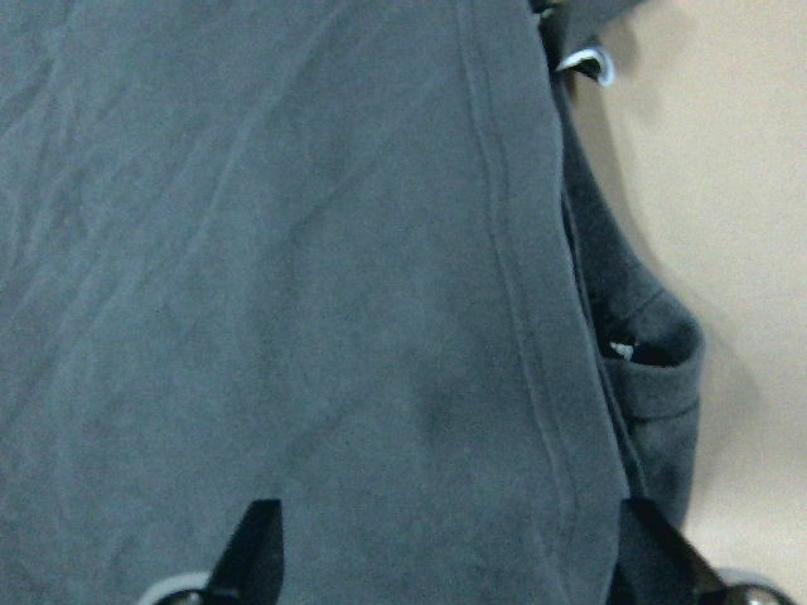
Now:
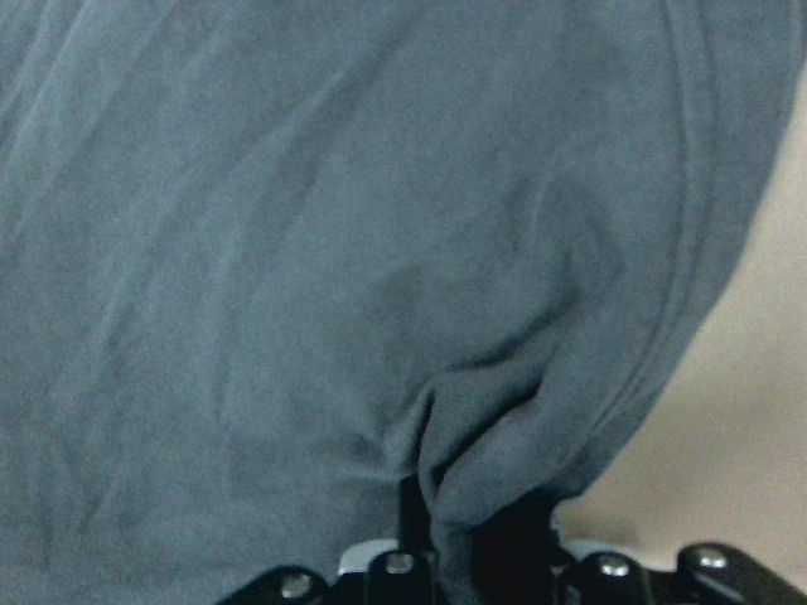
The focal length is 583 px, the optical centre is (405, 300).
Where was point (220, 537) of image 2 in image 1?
out of view
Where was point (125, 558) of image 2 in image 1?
out of view
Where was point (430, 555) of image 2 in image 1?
on the gripper
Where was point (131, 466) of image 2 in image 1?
out of view
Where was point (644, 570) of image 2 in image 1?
on the gripper
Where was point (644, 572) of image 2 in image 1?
on the gripper
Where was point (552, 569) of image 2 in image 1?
on the gripper
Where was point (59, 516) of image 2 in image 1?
out of view
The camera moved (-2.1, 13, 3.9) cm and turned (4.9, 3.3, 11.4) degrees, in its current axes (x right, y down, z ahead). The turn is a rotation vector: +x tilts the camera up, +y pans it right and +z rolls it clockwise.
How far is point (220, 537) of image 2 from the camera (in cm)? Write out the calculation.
In image 1: out of view, so can't triangulate
Estimated depth ~ 17.7 cm
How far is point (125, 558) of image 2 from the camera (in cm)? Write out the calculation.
In image 1: out of view, so can't triangulate
Estimated depth ~ 19.3 cm
